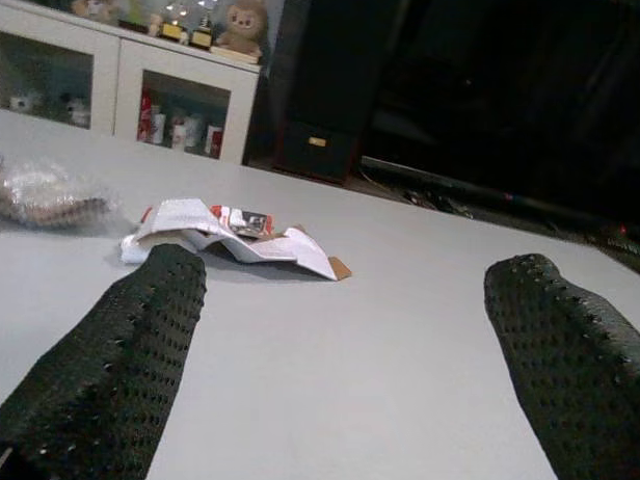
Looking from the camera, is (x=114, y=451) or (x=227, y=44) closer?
(x=114, y=451)

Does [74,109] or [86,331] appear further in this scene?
[74,109]

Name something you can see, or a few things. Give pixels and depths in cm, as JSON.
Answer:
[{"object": "flattened white carton", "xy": [225, 231], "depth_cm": 40.2}]

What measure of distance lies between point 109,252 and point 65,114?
1021 mm

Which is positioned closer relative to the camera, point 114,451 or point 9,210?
point 114,451

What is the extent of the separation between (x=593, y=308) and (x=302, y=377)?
264 millimetres

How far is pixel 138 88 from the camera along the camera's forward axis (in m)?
1.105

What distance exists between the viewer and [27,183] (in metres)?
0.389

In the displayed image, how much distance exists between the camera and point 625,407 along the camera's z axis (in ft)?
0.201

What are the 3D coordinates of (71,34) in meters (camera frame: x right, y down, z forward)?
(-0.625, -0.515, 1.036)

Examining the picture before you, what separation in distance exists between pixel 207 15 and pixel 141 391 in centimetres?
149.1

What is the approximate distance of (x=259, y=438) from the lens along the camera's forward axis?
0.839 feet

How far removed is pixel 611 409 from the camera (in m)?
0.064

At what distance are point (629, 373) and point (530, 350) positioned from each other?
0.023 metres

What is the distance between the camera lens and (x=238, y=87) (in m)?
1.125

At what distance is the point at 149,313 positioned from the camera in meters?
0.071

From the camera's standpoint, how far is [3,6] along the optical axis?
3.278 feet

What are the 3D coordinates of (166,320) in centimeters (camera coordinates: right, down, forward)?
(-2.8, 1.5, 7.7)
